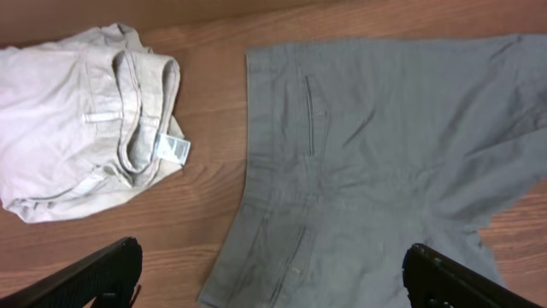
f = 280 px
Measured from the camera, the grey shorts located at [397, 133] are 45.1 cm away.
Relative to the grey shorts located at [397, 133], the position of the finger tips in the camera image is lower.
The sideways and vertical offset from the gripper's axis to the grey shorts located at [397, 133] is 20.0 cm right and 9.4 cm down.
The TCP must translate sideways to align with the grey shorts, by 20.0 cm right.
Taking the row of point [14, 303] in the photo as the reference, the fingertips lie above it.
